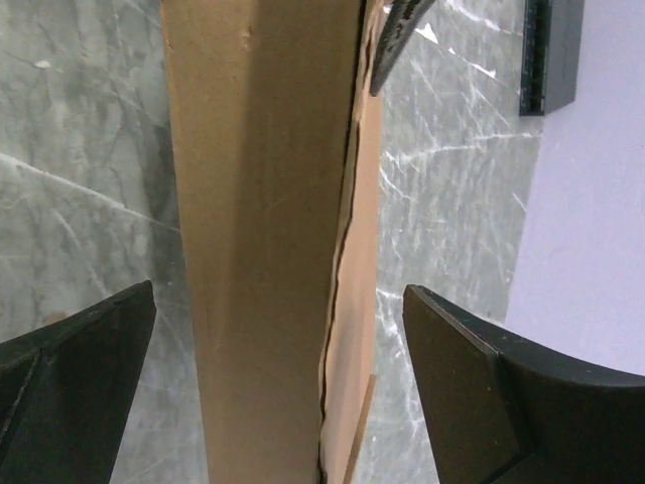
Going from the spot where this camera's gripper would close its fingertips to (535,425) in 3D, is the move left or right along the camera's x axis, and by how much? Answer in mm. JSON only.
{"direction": "right", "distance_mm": 48}

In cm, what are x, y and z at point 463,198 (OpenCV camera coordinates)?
(13.3, -4.2, 42.4)

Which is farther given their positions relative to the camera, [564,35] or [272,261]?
[564,35]

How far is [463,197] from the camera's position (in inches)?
16.68

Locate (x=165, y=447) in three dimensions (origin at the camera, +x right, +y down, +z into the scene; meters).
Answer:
(-0.083, 0.108, 0.226)

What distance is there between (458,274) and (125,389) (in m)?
0.382

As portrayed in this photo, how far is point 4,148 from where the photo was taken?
0.486 ft

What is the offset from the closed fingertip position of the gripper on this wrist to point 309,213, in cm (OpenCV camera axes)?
(1.2, -2.5, -4.6)

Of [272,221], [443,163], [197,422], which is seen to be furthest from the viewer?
[443,163]

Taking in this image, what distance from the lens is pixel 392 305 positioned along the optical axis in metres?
0.368

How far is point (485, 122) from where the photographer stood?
42.7 centimetres

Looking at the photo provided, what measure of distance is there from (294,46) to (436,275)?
0.350 meters

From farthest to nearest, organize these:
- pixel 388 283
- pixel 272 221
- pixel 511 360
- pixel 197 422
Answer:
pixel 388 283 → pixel 197 422 → pixel 272 221 → pixel 511 360

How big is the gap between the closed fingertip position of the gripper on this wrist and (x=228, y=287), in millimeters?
38

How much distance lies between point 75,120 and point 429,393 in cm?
15.9

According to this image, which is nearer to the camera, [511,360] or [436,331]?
[511,360]

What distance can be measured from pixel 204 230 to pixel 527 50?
46.6 centimetres

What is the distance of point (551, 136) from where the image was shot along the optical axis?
54.8cm

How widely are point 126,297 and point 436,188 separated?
309 millimetres

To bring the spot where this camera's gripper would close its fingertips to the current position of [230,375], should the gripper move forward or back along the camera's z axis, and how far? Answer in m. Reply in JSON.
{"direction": "back", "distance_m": 0.028}

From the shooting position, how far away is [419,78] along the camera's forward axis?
332mm

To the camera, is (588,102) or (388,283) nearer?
(388,283)

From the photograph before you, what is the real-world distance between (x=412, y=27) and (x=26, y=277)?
163mm

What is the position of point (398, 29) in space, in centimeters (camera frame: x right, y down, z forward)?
(2.1, -6.0, 12.4)

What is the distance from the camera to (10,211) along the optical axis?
15.3 centimetres

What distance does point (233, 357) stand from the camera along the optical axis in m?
0.119

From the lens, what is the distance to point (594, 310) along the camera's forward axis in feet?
1.710
